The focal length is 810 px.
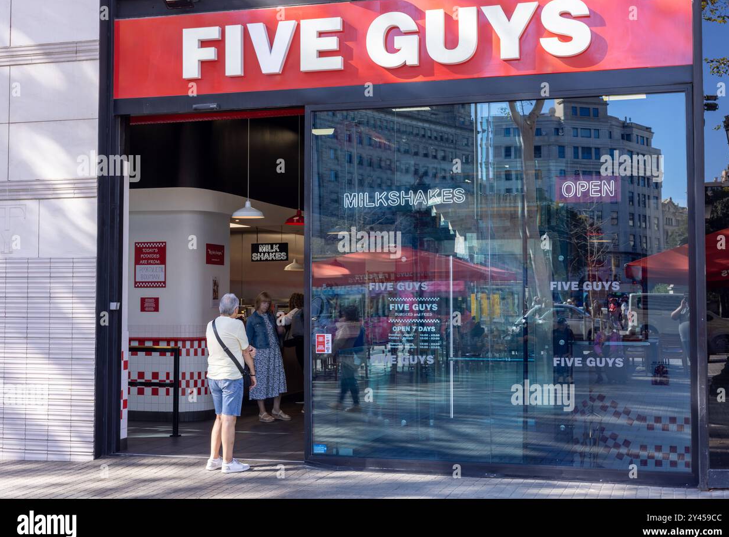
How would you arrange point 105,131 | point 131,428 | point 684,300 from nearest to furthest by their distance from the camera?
point 684,300, point 105,131, point 131,428

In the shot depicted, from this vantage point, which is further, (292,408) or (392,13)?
(292,408)

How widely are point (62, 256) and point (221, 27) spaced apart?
9.83 ft

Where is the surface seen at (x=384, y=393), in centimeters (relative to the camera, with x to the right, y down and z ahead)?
(20, 125, 810)

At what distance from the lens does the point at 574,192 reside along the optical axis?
24.9ft

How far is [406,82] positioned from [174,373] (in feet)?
16.0

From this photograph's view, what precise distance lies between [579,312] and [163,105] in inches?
190

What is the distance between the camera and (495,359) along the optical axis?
7.78 meters

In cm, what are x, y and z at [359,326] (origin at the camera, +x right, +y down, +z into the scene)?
(-5, 58, 816)

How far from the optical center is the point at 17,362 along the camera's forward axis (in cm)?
890

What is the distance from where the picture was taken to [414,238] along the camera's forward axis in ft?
26.4

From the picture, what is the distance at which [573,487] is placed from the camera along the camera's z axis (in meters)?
7.20

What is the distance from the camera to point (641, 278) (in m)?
7.39

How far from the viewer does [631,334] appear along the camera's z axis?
24.3 feet

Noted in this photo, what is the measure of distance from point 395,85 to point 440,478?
384cm

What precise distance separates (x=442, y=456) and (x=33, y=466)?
4233mm

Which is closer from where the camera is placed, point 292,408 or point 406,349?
point 406,349

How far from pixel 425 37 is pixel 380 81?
0.60 m

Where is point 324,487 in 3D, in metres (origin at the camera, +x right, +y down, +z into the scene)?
(-0.36, 1.97, 7.27)

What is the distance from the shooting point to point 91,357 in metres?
8.67

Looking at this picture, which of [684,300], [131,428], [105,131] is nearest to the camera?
[684,300]

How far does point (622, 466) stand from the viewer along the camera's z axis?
735cm

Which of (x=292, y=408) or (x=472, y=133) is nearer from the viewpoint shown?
(x=472, y=133)
